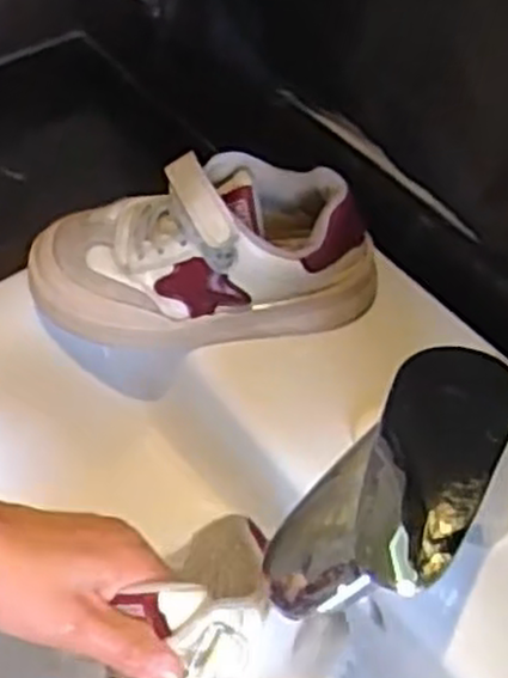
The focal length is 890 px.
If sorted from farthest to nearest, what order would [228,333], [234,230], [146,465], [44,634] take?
1. [146,465]
2. [228,333]
3. [234,230]
4. [44,634]

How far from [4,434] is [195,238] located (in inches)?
7.26

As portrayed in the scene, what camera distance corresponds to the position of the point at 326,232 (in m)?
0.464

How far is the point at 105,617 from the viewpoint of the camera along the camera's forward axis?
360 mm

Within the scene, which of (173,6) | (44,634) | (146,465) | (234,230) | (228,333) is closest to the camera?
(44,634)

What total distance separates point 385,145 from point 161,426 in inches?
8.76

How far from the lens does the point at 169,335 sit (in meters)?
0.498

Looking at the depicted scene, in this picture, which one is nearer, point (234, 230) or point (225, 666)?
point (225, 666)

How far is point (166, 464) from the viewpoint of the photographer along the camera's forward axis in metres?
0.571

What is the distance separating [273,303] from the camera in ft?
1.598

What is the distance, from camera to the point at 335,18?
50.2cm

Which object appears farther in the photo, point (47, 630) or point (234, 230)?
point (234, 230)

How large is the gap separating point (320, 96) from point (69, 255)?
0.676ft

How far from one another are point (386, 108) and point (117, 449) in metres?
0.264

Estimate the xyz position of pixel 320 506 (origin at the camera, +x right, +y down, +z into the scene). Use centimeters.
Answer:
(2.7, 6.7, 37.2)

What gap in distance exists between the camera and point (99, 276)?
48.7cm

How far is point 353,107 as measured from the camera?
556 mm

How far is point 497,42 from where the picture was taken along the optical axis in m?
0.416

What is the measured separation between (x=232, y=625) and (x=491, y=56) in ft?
0.928

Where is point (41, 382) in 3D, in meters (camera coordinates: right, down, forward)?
(-0.131, 0.026, 0.549)

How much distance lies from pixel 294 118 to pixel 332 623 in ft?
1.167

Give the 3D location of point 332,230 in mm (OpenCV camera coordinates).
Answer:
(41, -57, 465)
